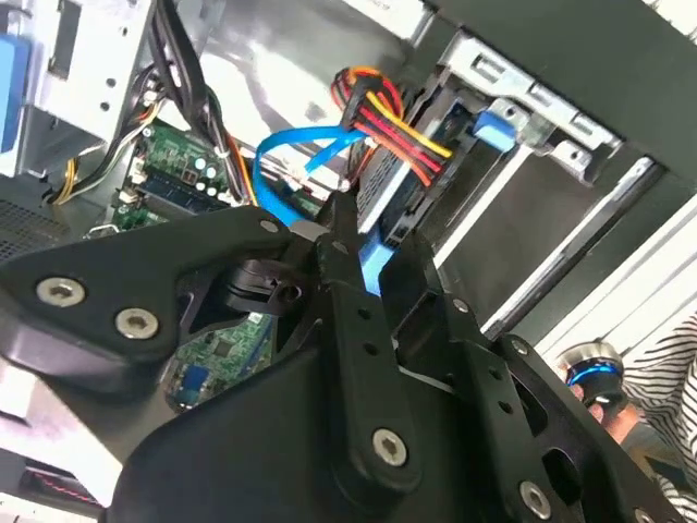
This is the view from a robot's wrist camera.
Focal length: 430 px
Question: How far back from the lens is the disk located at (408,191)?
Answer: about 20.7 cm

Question: At what distance from the camera does pixel (107,159) appear?
Answer: about 32.4 cm

Question: What's the depth to pixel (640,37)?
Answer: about 14.6 cm

Question: Going by depth from the camera, is pixel (76,256) the nearer one relative to pixel (614,356)?
Answer: yes

Question: Of the two, pixel (76,414) and pixel (64,22), which one is farther back?
Answer: pixel (64,22)

